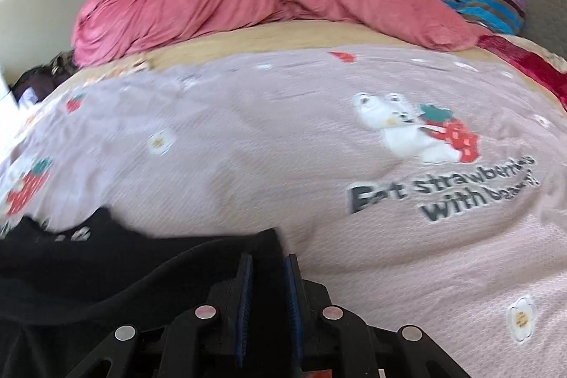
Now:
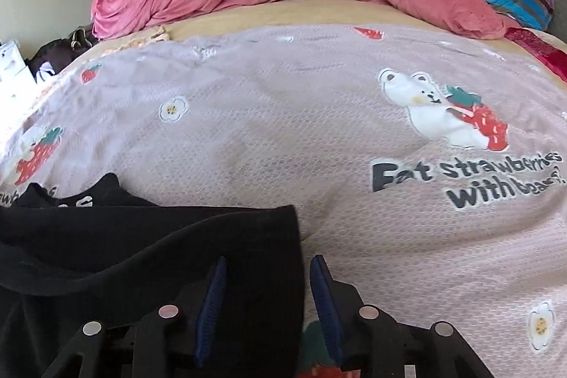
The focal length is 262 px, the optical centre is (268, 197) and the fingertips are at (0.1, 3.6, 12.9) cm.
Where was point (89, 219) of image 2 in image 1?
[87, 249]
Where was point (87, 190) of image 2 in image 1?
[81, 223]
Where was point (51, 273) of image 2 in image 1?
[53, 303]
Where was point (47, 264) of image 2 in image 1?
[48, 294]
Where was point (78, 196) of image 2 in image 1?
[73, 229]
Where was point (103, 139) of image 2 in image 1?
[93, 171]
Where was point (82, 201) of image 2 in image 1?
[78, 234]
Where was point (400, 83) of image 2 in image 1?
[374, 106]
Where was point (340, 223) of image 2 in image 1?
[321, 245]
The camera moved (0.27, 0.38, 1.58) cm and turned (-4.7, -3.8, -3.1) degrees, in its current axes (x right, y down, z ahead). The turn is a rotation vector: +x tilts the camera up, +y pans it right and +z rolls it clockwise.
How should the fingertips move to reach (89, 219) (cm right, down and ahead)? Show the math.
Same point in image 1: (87, 249)
Lens distortion: too large to triangulate
Estimated depth ≈ 16.4 cm
Right of the camera ≈ -13.5 cm
Down from the camera ≈ 1.6 cm
Offset = (right, down, depth) − fingertips = (-13.5, 1.6, 16.4) − (0.1, 3.6, 12.9) = (-13.6, -2.0, 3.5) cm
Is that point where the fingertips would close? no
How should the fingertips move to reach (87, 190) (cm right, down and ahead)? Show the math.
Same point in image 1: (81, 223)
Lens distortion: too large to triangulate
Estimated depth ≈ 19.8 cm
Right of the camera ≈ -16.6 cm
Down from the camera ≈ -0.7 cm
Offset = (right, down, depth) − fingertips = (-16.6, -0.7, 19.8) − (0.1, 3.6, 12.9) = (-16.7, -4.3, 6.9) cm
Is that point where the fingertips would close? no
